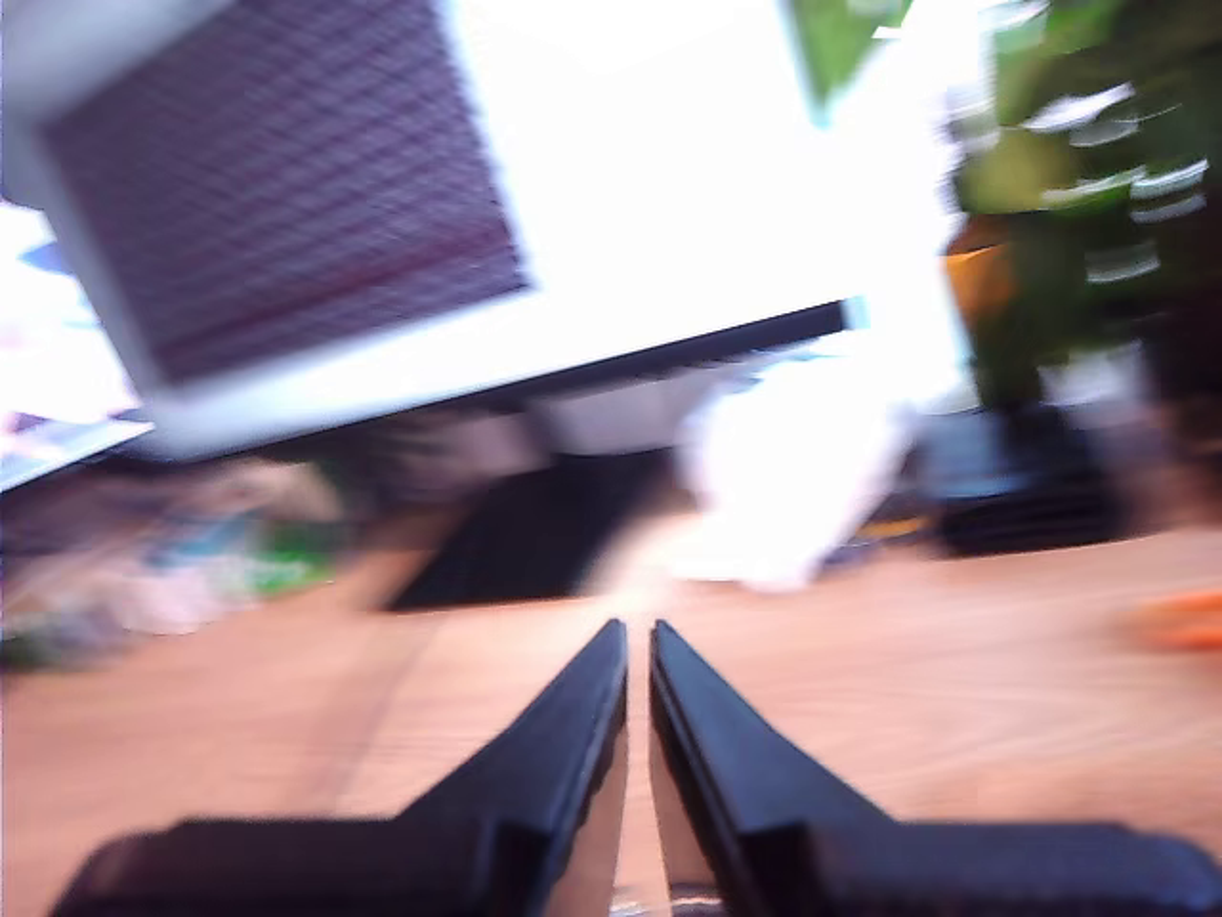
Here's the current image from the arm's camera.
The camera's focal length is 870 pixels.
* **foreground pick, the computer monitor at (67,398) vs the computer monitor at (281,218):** The computer monitor at (281,218).
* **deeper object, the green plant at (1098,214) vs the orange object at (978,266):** The orange object.
